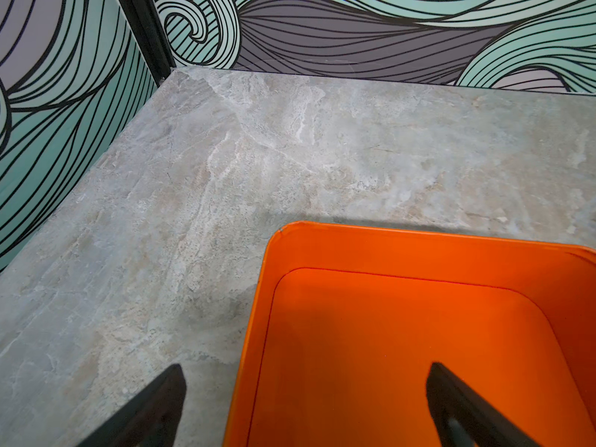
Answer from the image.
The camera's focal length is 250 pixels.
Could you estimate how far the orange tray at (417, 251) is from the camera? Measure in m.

Roughly 0.15 m.

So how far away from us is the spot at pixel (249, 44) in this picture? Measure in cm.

Roughly 38 cm.

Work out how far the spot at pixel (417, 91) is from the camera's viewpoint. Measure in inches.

Roughly 13 in.

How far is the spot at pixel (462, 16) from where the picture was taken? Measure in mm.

Roughly 318 mm.

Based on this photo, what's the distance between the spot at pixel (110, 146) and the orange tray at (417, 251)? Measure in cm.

Roughly 31 cm.

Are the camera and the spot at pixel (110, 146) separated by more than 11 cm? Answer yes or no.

Yes.

